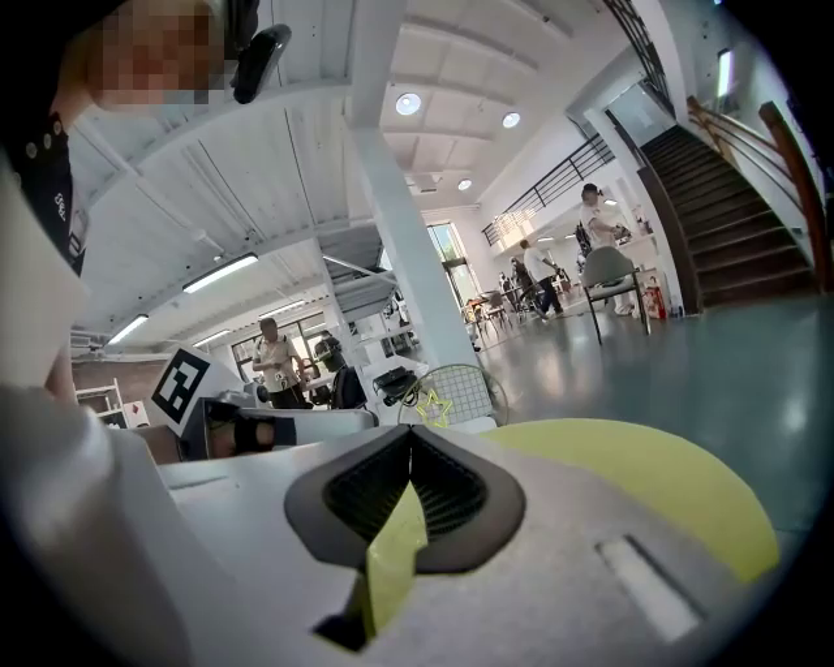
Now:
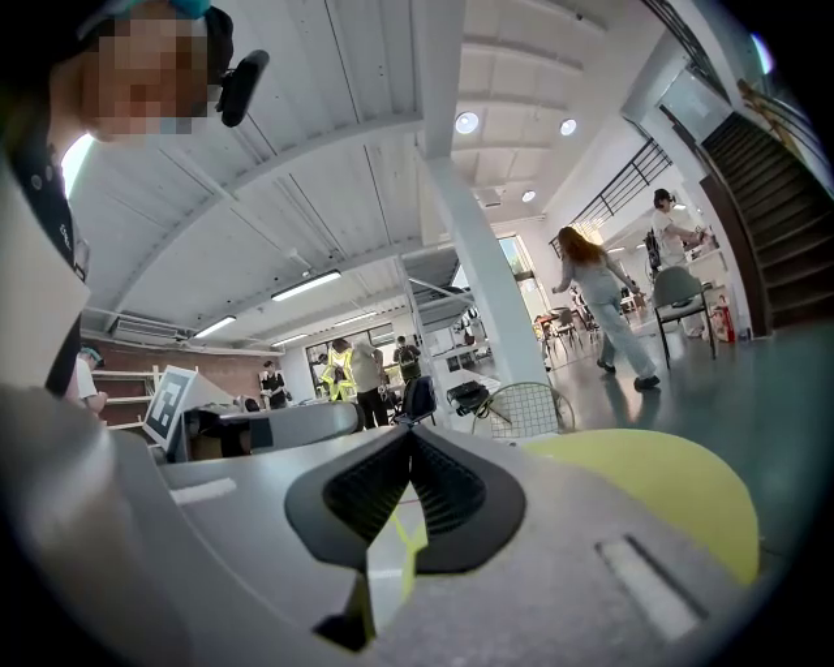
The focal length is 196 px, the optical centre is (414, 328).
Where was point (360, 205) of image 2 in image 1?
[278, 178]
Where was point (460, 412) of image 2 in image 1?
[387, 402]
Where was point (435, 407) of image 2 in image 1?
[366, 398]
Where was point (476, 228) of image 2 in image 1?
[400, 202]
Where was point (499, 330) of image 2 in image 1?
[423, 311]
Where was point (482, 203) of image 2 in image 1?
[417, 188]
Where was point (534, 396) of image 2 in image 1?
[464, 379]
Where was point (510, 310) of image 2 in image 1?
[437, 293]
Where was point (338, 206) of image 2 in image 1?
[253, 180]
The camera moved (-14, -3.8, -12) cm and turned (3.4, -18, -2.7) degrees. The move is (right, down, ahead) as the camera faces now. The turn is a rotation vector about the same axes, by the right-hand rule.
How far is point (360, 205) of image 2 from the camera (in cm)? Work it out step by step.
Same point in image 1: (278, 178)
Lens distortion: too large to triangulate
Depth ≈ 196.9 cm
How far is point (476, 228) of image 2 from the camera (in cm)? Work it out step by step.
Same point in image 1: (400, 202)
Lens distortion: too large to triangulate
Depth ≈ 123.8 cm
